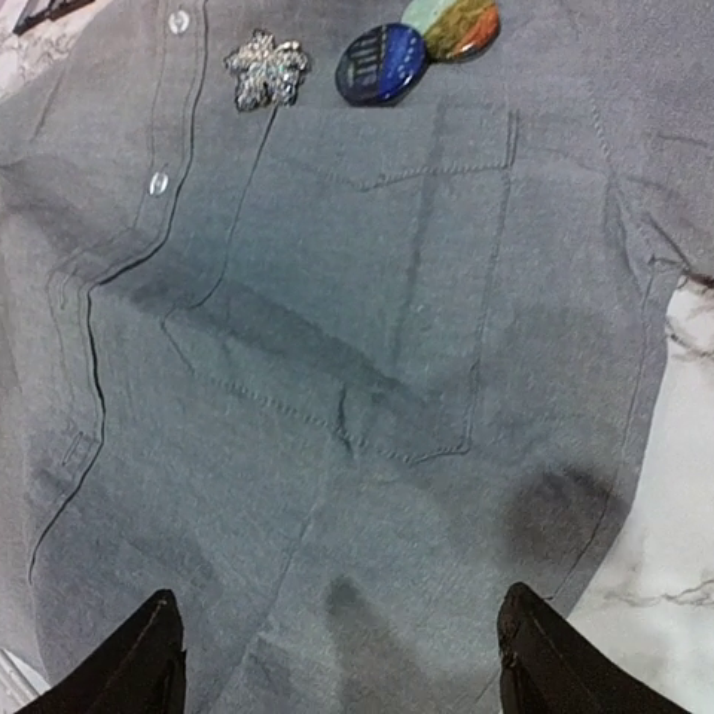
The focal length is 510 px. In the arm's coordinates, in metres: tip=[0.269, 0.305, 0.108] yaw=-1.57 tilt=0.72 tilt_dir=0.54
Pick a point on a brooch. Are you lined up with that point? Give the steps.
Brooch: at (267, 70)
Spot straight below the gripper: (432, 543)
Offset right in the picture: about -0.061 m
Offset up in the picture: about 0.203 m
Picture right, in the arm's axes = (cos(yaw), sin(yaw)) = (cos(-1.57), sin(-1.57)) = (0.001, -1.000)
Picture up, in the arm's axes = (-sin(yaw), cos(yaw)) = (1.000, 0.001)
Move = offset right * picture right + offset up * picture up = -0.061 * (0.001, -1.000) + 0.203 * (1.000, 0.001) = (0.203, 0.061) m
Target = tip + move = (0.269, 0.305) + (0.203, 0.061) = (0.472, 0.366) m
Distance to move = sqrt(0.203^2 + 0.061^2) = 0.212 m
Lined up (within 0.02 m)? 0.212 >= 0.02, so no
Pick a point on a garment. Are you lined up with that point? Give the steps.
Garment: at (317, 360)
Spot straight below the gripper: (432, 543)
Offset right in the picture: about -0.040 m
Offset up in the picture: about 0.065 m
Picture right, in the arm's axes = (cos(yaw), sin(yaw)) = (cos(-1.57), sin(-1.57)) = (0.001, -1.000)
Picture up, in the arm's axes = (-sin(yaw), cos(yaw)) = (1.000, 0.001)
Move = offset right * picture right + offset up * picture up = -0.040 * (0.001, -1.000) + 0.065 * (1.000, 0.001) = (0.065, 0.040) m
Target = tip + move = (0.269, 0.305) + (0.065, 0.040) = (0.334, 0.345) m
Distance to move = sqrt(0.065^2 + 0.040^2) = 0.076 m
Lined up (within 0.02 m)? 0.076 >= 0.02, so no
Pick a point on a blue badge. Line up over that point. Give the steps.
Blue badge: at (386, 60)
Spot straight below the gripper: (432, 543)
Offset right in the picture: about -0.004 m
Offset up in the picture: about 0.189 m
Picture right, in the arm's axes = (cos(yaw), sin(yaw)) = (cos(-1.57), sin(-1.57)) = (0.001, -1.000)
Picture up, in the arm's axes = (-sin(yaw), cos(yaw)) = (1.000, 0.001)
Move = offset right * picture right + offset up * picture up = -0.004 * (0.001, -1.000) + 0.189 * (1.000, 0.001) = (0.189, 0.004) m
Target = tip + move = (0.269, 0.305) + (0.189, 0.004) = (0.458, 0.309) m
Distance to move = sqrt(0.189^2 + 0.004^2) = 0.189 m
Already lined up (within 0.02 m)? 0.189 >= 0.02, so no
